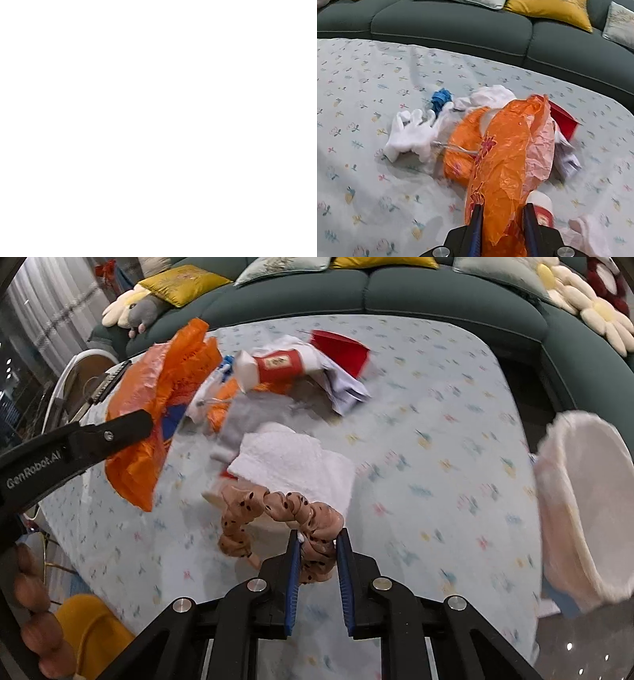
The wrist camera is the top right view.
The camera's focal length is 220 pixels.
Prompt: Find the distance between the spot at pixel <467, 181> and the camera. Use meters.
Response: around 0.252 metres

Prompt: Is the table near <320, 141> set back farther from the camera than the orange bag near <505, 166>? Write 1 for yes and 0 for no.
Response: 1

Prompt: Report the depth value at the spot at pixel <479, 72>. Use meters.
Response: around 0.454 metres

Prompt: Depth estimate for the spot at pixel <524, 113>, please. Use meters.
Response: around 0.139 metres

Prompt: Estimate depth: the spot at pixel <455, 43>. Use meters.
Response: around 0.848 metres

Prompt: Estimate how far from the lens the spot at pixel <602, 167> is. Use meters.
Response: around 0.313 metres

